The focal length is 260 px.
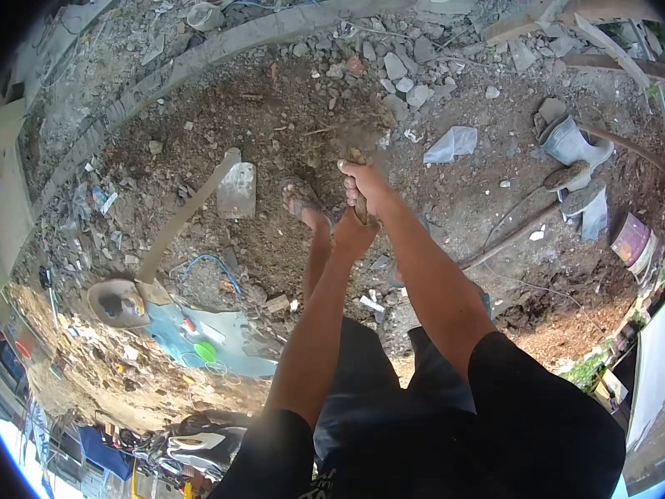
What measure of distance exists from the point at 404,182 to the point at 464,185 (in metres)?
0.246

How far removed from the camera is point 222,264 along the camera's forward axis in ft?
3.333

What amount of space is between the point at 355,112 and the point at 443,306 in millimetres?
685

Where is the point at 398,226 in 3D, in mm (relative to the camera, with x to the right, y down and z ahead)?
(110, -39, 418)

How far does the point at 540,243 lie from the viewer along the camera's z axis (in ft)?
3.091

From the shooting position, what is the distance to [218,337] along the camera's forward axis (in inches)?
51.00

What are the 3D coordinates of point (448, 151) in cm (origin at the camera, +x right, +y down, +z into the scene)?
(41.8, -36.5, 81.9)

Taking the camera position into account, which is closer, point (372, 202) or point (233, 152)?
point (372, 202)

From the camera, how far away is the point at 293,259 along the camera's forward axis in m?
1.057

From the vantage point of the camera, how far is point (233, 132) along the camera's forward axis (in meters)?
0.840

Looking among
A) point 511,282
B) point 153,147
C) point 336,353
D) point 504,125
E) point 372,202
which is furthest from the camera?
point 511,282

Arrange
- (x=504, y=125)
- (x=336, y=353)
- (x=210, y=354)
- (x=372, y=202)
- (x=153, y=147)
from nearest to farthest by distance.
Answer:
(x=336, y=353) → (x=372, y=202) → (x=504, y=125) → (x=153, y=147) → (x=210, y=354)

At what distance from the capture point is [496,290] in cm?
112.5

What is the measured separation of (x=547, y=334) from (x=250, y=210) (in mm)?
1976

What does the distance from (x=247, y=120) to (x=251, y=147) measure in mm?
107

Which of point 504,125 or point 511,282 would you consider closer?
point 504,125

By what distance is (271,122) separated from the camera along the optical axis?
31.83 inches

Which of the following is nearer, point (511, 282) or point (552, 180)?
point (552, 180)

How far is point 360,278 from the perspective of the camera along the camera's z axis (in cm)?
108.4

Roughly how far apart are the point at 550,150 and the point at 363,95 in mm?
781

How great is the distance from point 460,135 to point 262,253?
0.902 m

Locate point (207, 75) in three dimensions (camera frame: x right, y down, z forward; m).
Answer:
(-0.493, -0.665, 0.728)

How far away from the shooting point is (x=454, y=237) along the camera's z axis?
98.7 cm
